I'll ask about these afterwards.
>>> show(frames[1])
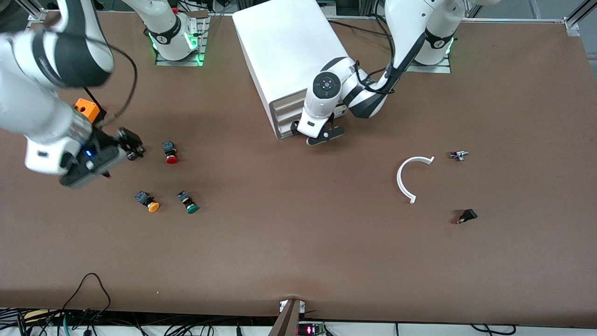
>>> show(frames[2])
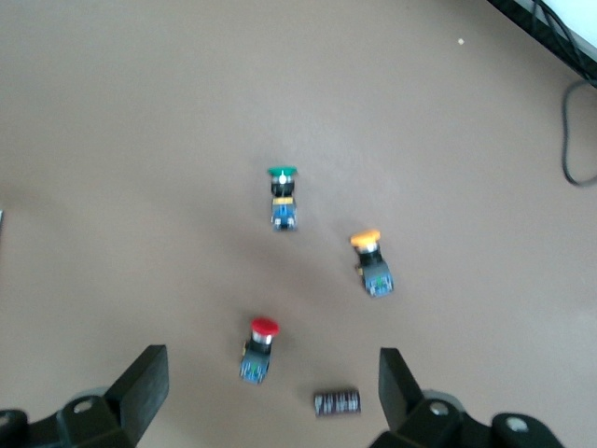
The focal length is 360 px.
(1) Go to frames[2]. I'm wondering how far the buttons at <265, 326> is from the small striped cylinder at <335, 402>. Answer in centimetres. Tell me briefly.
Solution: 14.0 cm or so.
